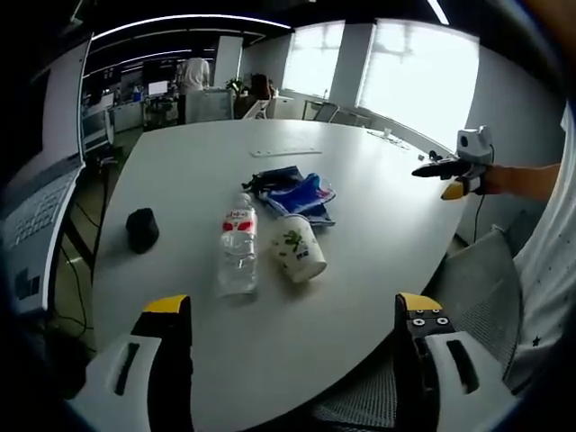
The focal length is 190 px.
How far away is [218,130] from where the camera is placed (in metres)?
0.798

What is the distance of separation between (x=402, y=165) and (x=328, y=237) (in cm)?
80.9

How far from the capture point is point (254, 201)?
39.3 cm

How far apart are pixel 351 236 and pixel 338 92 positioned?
330.6 centimetres

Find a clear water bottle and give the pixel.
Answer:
(238, 245)

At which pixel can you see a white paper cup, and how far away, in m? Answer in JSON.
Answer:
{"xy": [298, 248], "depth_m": 0.240}

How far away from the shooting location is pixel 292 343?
0.617 ft

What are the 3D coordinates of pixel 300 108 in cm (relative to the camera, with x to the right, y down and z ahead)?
(15.2, -219.1, 349.1)

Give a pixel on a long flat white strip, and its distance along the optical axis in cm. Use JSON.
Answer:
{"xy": [284, 152], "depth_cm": 64.9}

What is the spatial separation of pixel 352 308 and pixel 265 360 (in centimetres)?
13.9

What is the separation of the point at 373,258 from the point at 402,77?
2.865 meters

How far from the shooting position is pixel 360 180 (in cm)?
57.7

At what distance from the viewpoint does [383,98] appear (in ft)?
7.210

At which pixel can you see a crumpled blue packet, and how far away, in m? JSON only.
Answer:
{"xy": [301, 194], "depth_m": 0.386}

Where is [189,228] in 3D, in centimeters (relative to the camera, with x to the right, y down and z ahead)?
(-18.3, 2.4, 30.1)

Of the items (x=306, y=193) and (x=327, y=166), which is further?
(x=327, y=166)

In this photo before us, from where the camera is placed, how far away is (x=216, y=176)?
45.0cm

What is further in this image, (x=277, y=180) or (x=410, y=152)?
(x=410, y=152)

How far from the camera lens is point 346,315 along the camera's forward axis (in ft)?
0.742

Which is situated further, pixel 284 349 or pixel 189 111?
pixel 189 111

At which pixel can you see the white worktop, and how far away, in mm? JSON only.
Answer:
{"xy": [360, 270], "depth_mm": 293}

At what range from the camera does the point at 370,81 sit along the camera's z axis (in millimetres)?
2253
